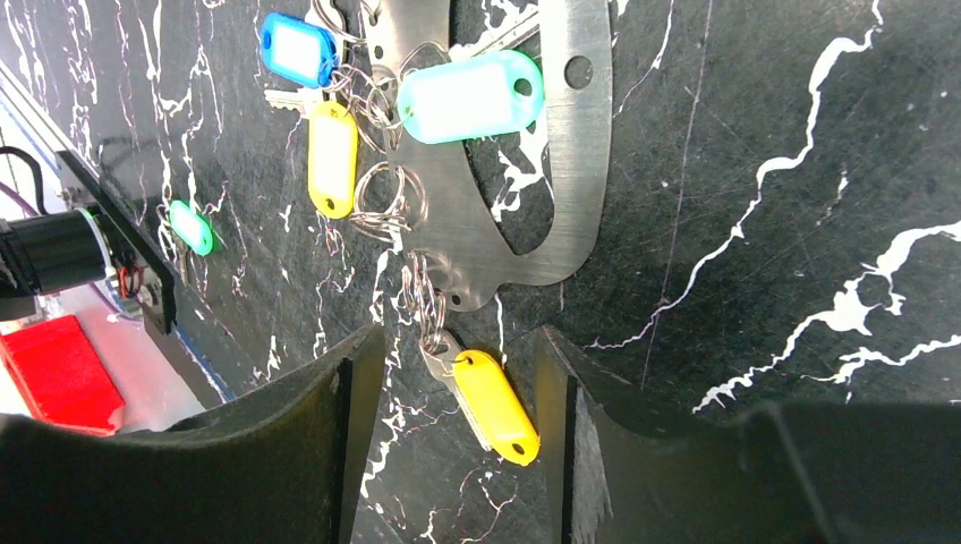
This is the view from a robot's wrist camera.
1. If the yellow-tagged key at 511,436 is to end up where the blue tag at 298,50 is now, must it go right or left in the camera view?
Options: left | right
left
2. If someone looks at this photo as it is, which side, left or right, should they search for the blue tag at 298,50?
Options: right | left
left
